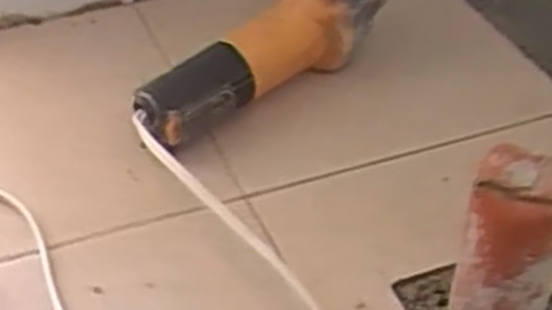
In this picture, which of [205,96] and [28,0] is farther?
[28,0]

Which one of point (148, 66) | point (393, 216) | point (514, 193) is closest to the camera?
point (514, 193)

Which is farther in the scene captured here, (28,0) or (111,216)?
(28,0)

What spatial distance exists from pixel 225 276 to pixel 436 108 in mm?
250

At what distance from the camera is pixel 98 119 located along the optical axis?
768 millimetres

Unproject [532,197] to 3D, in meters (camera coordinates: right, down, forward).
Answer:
(0.140, 0.023, 0.517)

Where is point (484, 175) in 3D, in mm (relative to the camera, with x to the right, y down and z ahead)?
(118, 12, 535)

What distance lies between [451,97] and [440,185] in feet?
0.331

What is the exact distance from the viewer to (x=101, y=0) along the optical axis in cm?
85.3

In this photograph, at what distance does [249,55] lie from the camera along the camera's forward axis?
721mm

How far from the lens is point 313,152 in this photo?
2.372ft

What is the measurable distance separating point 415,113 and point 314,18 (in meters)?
0.113

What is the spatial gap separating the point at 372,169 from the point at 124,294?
0.219 m

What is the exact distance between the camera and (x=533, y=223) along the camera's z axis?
0.520 m

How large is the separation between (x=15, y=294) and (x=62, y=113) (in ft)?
0.689

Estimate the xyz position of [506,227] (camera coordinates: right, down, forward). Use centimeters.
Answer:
(12.9, 4.0, 52.8)

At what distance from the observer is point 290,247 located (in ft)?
2.116

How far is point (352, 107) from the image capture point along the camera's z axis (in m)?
0.760

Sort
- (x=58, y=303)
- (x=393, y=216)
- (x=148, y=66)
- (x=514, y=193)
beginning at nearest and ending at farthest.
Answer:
(x=514, y=193)
(x=58, y=303)
(x=393, y=216)
(x=148, y=66)

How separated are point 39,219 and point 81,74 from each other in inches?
7.46

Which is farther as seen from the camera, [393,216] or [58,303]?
[393,216]

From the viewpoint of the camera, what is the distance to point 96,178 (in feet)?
2.259

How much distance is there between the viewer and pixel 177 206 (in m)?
0.655
